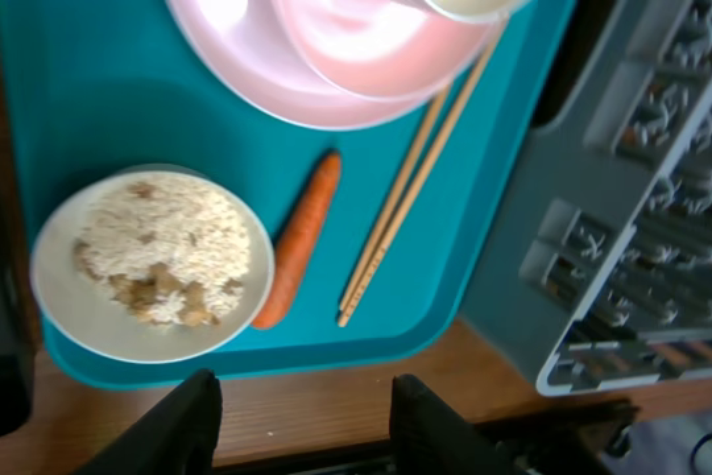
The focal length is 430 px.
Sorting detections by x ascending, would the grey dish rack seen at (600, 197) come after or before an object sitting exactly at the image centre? after
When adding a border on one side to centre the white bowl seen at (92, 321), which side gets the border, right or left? left
